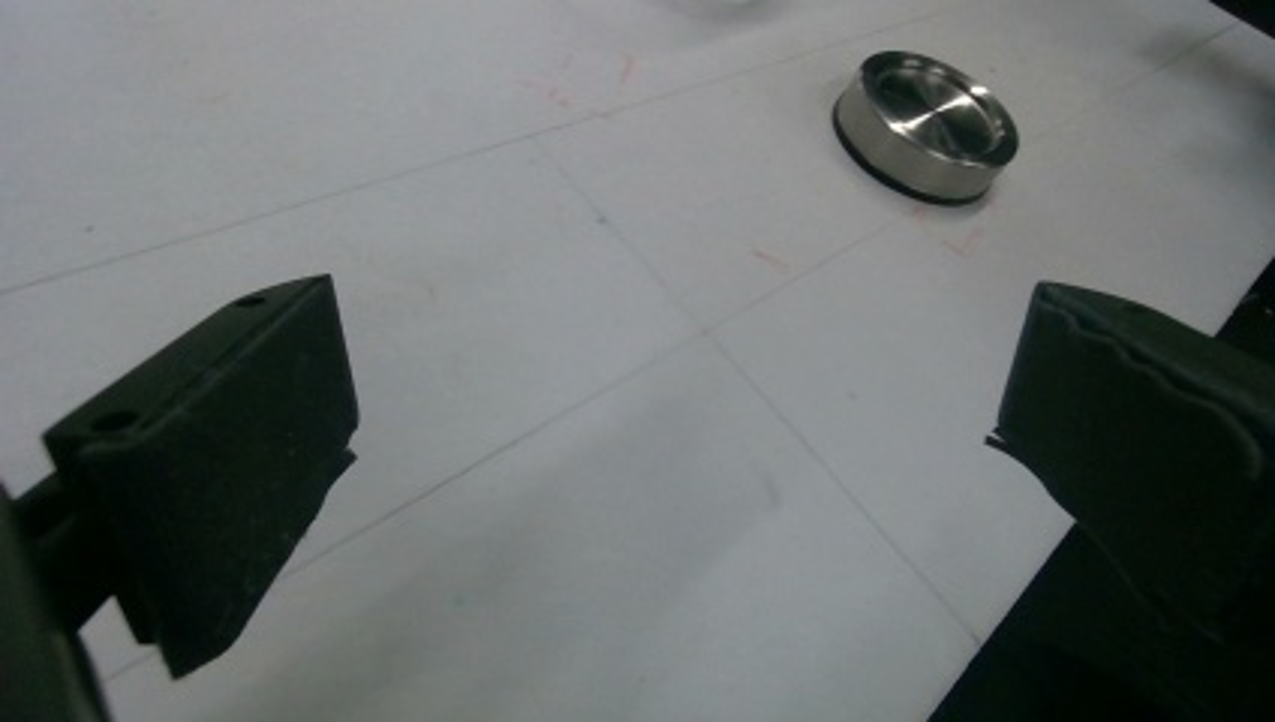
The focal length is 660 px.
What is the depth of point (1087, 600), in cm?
17.7
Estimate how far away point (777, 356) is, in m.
0.198
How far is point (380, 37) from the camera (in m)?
0.230
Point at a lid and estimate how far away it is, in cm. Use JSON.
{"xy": [924, 127], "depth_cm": 25.6}
